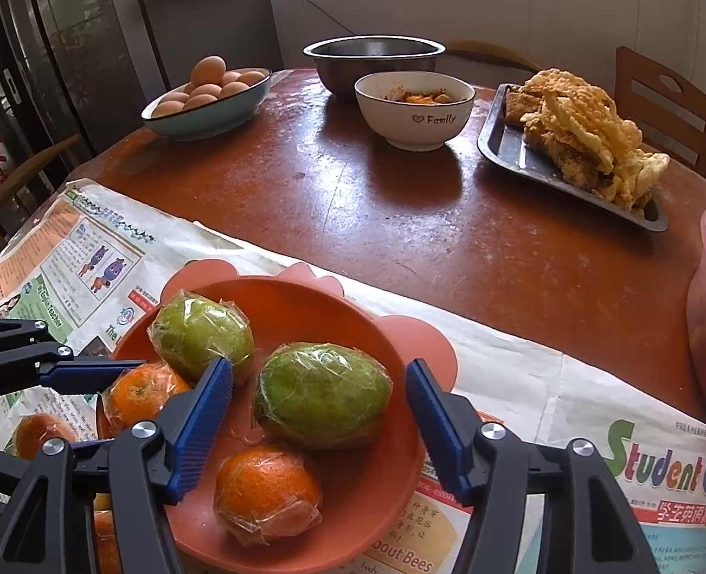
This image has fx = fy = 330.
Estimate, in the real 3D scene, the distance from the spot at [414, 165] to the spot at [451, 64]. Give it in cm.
Roughly 91 cm.

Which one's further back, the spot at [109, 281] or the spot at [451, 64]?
Farther: the spot at [451, 64]

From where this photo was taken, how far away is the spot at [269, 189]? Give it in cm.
Close to 27 cm.

